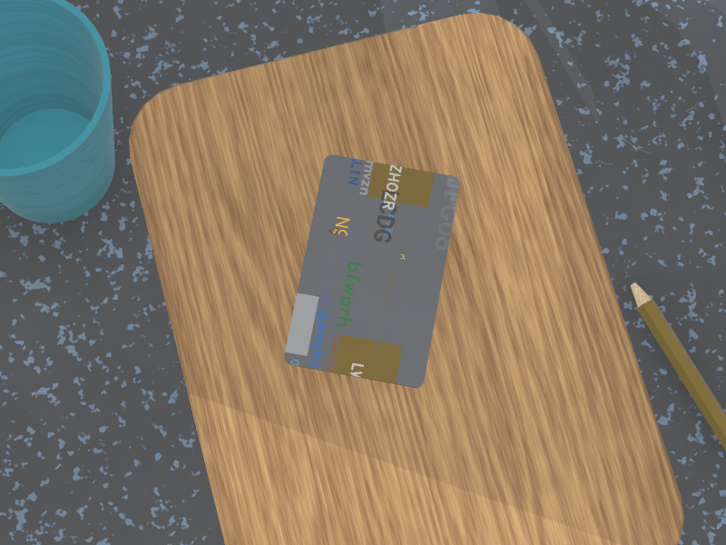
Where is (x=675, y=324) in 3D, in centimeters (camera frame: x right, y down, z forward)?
(14.8, 2.5, 78.0)

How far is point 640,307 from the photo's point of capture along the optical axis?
77.5cm

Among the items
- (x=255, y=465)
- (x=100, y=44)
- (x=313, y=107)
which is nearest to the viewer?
(x=255, y=465)

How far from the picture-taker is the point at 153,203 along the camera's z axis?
642 millimetres

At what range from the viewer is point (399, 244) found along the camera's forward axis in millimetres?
637

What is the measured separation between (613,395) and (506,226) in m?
0.077

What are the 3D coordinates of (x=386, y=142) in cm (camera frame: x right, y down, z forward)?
(0.9, -5.2, 64.9)

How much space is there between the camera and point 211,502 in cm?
75.5

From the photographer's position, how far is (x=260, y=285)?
63.3 centimetres

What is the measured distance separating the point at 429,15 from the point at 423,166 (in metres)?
0.197

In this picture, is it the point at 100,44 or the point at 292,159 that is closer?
the point at 292,159

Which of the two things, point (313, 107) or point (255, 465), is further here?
point (313, 107)

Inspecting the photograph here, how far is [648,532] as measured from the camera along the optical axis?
0.607 meters

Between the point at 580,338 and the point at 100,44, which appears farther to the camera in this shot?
the point at 100,44

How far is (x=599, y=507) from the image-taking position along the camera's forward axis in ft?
2.001

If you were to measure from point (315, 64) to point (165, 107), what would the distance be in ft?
0.204

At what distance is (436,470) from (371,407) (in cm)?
3.4

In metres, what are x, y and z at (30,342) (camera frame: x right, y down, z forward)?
(-0.157, 0.033, 0.776)

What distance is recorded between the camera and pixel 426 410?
2.033ft

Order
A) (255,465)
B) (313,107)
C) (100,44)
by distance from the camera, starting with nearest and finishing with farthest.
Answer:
1. (255,465)
2. (313,107)
3. (100,44)

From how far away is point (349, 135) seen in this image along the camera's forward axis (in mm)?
650

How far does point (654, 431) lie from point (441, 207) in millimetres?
119

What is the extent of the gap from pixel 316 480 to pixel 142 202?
0.424 ft
